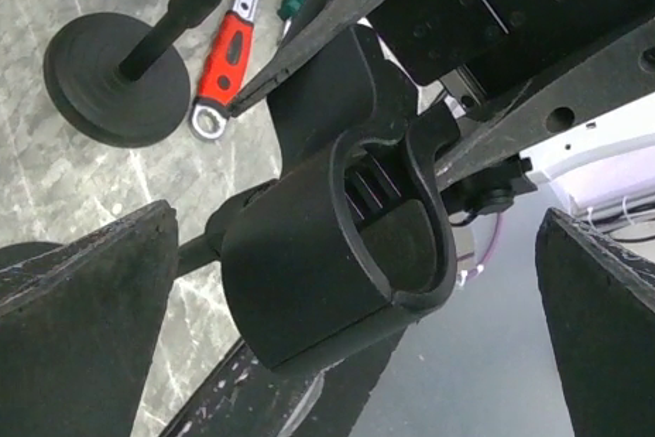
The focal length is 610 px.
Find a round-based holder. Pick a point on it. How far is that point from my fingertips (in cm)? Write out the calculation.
Where the fingertips would meet: at (355, 215), depth ≈ 14.9 cm
Round-based holder: at (126, 111), depth ≈ 45.3 cm
Ahead = object depth - fingertip depth = 45.3 - 14.9 = 30.4 cm
Right of the fingertips ≈ -18.4 cm
Down from the fingertips ≈ -4.2 cm
Distance = √(ahead² + right² + down²) = √(30.4² + (-18.4)² + (-4.2)²) = 35.8 cm
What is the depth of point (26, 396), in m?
0.085
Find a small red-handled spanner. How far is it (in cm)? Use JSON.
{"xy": [222, 79], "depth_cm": 52.7}
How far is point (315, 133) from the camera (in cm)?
17.3
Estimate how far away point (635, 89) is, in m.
0.188
